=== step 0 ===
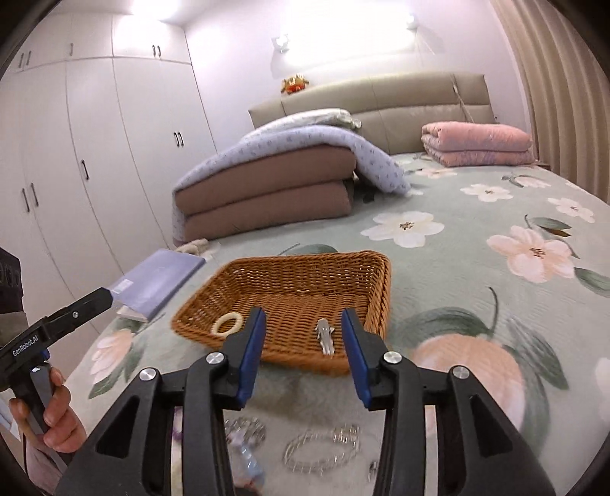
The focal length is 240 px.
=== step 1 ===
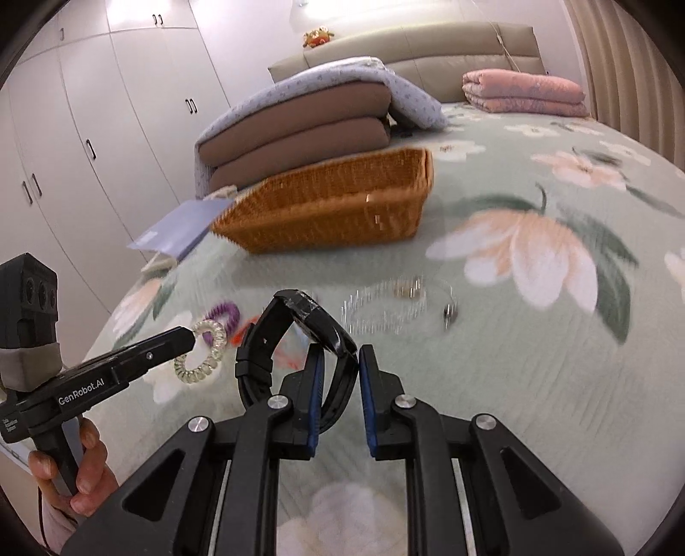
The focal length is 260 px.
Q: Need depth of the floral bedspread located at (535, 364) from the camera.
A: 131 millimetres.
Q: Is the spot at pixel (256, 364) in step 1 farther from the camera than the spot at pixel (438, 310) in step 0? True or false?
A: False.
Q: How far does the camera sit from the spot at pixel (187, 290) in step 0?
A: 509 millimetres.
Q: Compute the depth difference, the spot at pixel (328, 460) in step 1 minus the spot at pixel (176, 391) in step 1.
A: -75 millimetres.
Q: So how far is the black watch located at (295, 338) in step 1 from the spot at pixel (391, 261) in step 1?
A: 117 millimetres.
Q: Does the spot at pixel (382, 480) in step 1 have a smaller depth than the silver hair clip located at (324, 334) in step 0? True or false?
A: True.
